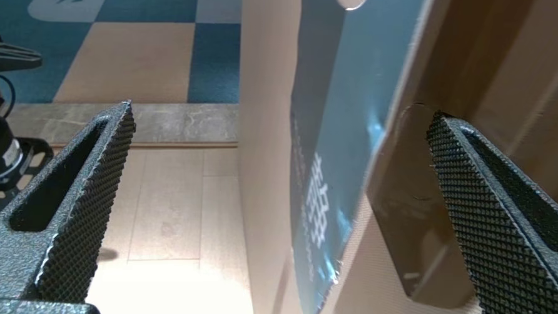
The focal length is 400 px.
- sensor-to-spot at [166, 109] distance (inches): 59.9
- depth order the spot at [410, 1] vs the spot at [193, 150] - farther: spot at [193, 150]
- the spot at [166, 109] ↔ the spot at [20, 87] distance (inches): 24.7
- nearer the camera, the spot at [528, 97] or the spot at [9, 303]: spot at [9, 303]
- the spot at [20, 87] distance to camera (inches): 61.2
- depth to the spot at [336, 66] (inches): 4.2
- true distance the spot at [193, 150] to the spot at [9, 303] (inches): 53.8
